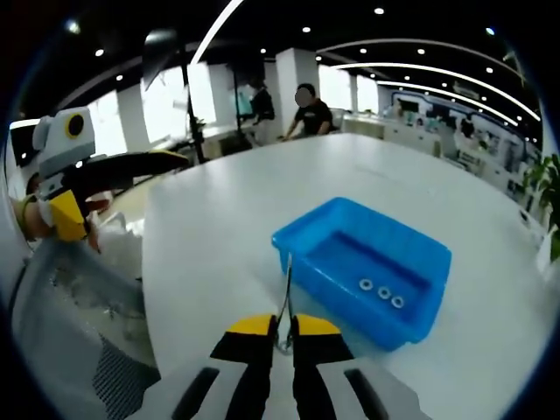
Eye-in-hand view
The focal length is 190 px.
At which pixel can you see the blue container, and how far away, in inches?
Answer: column 394, row 226, 7.5 inches
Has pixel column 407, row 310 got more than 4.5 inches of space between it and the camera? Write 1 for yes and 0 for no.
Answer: 1
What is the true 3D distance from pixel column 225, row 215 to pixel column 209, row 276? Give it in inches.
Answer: About 5.6 inches
